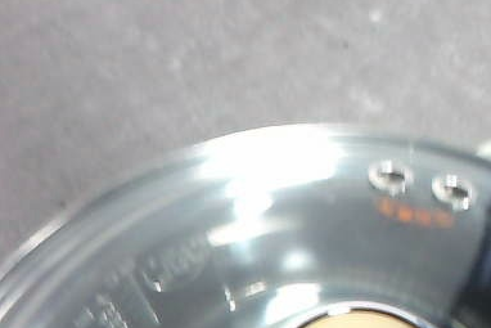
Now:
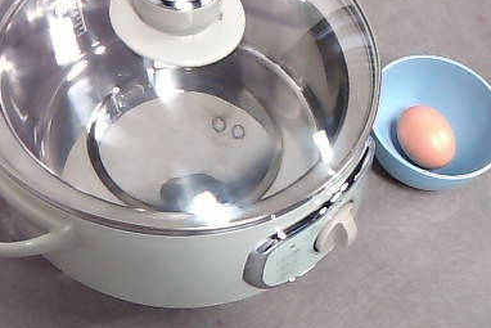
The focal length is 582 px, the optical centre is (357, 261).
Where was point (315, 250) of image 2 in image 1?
out of view
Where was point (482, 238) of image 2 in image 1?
out of view
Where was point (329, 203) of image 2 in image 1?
out of view
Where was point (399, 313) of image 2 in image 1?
out of view
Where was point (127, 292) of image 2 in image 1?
out of view
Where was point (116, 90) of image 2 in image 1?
out of view
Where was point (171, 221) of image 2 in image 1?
out of view
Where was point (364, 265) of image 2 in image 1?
out of view
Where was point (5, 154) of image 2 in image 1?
out of view
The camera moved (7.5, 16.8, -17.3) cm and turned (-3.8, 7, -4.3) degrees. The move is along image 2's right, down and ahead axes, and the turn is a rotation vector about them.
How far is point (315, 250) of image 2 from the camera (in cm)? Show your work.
Same point in image 1: out of view, so can't triangulate
Depth by eye ≈ 38.6 cm
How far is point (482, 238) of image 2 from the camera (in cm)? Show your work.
Same point in image 1: out of view, so can't triangulate
Depth by eye ≈ 49.2 cm
